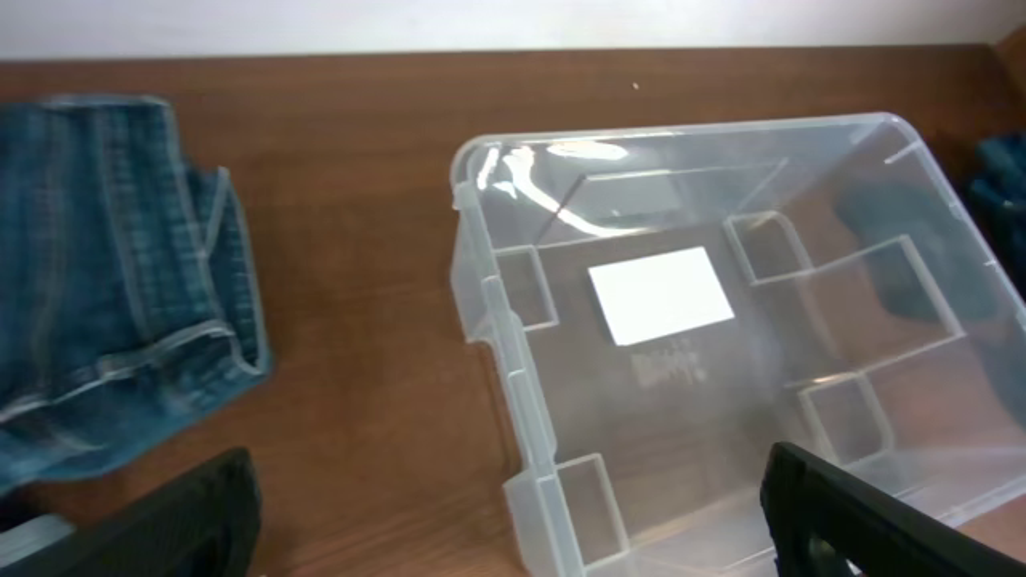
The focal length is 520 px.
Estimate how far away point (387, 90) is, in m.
0.466
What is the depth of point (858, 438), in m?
0.453
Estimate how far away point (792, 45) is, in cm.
66.2
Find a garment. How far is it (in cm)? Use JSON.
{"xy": [133, 337], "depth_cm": 27.9}
